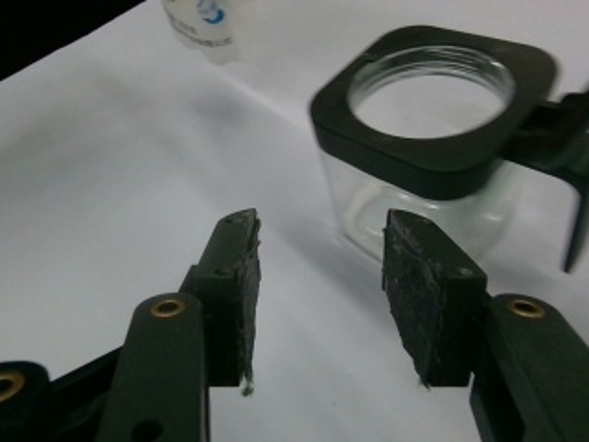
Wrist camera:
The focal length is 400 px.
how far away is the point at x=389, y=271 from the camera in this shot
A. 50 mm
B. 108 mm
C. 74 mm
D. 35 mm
B
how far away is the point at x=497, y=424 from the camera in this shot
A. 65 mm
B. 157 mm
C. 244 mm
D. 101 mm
A
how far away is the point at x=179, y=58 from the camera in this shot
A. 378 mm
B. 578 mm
A
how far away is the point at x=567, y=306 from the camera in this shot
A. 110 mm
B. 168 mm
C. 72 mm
B
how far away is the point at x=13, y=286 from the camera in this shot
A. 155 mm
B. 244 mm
B
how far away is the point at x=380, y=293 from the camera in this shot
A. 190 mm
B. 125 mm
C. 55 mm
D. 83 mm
A
